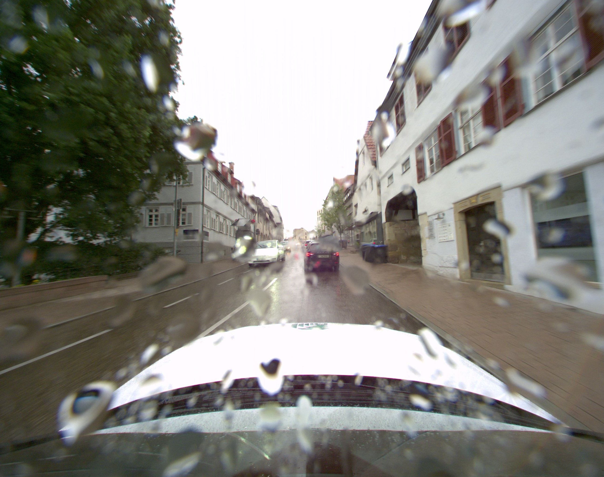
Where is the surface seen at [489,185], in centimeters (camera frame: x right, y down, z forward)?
(477, -132, 590)

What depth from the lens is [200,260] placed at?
15730 millimetres

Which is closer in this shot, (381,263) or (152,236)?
(381,263)

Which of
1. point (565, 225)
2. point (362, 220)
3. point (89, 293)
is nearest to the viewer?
point (565, 225)

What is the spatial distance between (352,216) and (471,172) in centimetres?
2530

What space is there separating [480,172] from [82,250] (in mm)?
15141

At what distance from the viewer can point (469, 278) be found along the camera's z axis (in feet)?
22.5

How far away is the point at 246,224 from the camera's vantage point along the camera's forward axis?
1961cm

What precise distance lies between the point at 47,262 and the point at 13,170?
3693mm

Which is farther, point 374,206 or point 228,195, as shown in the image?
point 228,195

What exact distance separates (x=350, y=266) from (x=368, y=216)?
5.01 metres

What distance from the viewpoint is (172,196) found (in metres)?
15.9

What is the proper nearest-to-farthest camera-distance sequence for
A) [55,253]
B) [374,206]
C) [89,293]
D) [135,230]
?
[89,293] → [55,253] → [135,230] → [374,206]

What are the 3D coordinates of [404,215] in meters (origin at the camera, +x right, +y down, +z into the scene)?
(6.08, -1.31, 14.00)

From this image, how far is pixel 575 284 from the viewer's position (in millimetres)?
4145

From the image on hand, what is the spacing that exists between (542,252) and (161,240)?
1869cm

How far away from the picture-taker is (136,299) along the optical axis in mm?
6627

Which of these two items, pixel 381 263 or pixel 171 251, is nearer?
pixel 381 263

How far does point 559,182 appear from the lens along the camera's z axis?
17.3ft

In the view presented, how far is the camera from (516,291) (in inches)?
208

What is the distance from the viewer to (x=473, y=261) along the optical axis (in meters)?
6.90

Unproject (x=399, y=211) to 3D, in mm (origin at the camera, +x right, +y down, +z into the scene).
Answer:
(5773, -1597, 14058)

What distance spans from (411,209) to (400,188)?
134 inches
